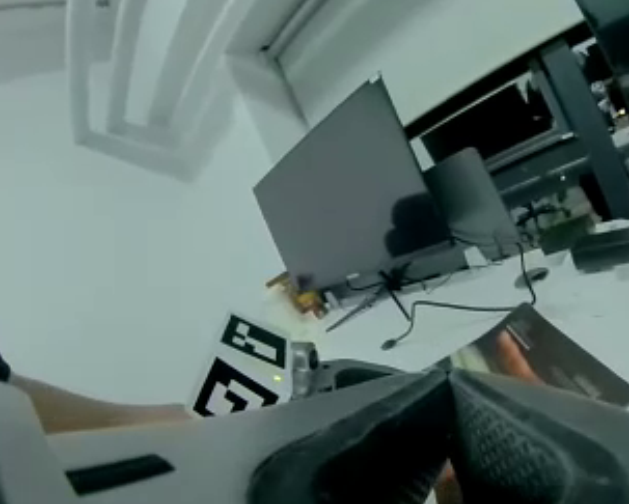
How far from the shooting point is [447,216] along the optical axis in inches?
24.79

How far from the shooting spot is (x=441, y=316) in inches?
21.76

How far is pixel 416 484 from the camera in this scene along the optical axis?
8.3 cm

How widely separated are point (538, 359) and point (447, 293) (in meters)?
0.348

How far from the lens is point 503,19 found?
56.0 cm

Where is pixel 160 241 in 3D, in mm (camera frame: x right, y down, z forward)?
(-822, -43, 1757)

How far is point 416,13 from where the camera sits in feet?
2.405

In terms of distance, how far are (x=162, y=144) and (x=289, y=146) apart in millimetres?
1035

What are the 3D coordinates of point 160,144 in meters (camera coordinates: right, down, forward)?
(-0.923, -0.588, 1.849)

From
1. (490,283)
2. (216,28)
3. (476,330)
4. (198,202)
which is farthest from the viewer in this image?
(198,202)

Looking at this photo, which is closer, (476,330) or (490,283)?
(476,330)

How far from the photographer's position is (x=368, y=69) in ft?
3.085

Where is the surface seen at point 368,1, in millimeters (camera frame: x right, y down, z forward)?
(106, -800, 832)

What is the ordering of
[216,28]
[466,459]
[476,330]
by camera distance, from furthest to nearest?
[216,28]
[476,330]
[466,459]

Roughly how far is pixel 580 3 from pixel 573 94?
471 mm

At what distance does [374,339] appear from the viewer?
2.153 feet

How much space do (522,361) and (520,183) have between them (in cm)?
68.7

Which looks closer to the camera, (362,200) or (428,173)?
(428,173)

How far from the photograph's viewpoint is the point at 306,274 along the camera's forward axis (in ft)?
3.235

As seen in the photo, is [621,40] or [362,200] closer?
[621,40]

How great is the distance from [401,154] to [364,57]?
1.962ft

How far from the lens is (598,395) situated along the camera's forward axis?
0.191m

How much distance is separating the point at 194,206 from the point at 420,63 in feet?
4.879
